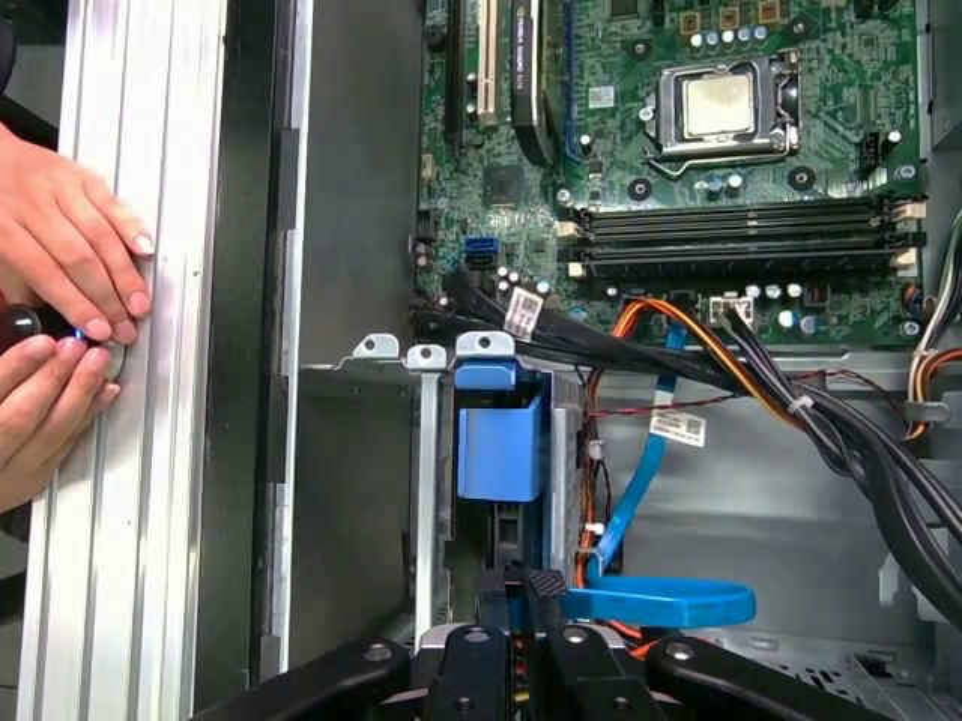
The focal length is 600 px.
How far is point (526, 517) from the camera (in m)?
0.175
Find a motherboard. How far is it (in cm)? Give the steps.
Location: (713, 156)
Edge pixels: (420, 173), (923, 173)
Span in the image = 923 - 420 = 503 px
Actual span ~ 24.9 cm
Depth = focal length * actual span / span in the image = 600 * 24.9 / 503 = 29.7 cm
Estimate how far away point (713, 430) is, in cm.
30.8
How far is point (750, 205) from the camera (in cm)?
28.6
